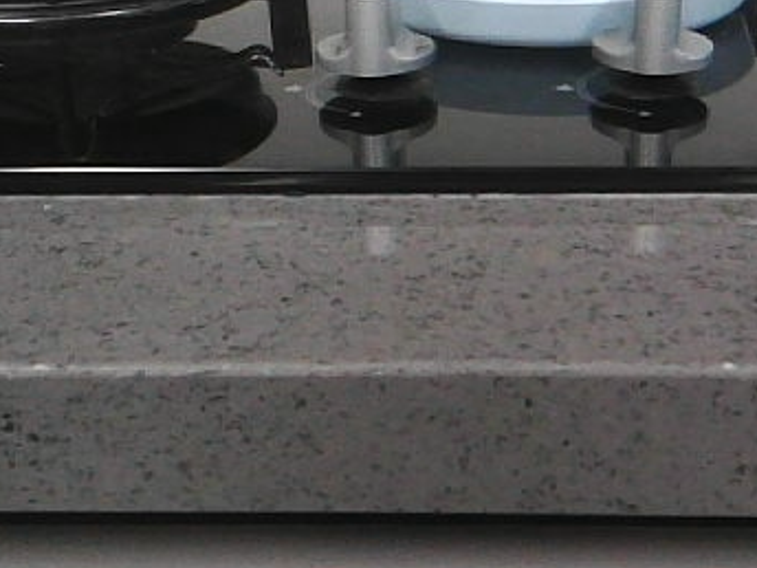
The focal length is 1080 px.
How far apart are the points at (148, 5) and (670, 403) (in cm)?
32.4
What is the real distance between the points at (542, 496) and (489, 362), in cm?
3.6
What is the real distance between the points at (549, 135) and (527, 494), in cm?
62.5
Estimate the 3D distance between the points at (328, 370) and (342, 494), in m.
0.032
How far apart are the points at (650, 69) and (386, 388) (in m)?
0.159
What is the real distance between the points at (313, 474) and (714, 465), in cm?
9.0
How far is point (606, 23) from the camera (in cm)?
39.5
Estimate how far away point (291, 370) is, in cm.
23.5
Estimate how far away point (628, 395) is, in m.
0.235
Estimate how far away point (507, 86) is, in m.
0.409
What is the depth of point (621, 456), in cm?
24.2
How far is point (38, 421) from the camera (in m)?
0.241
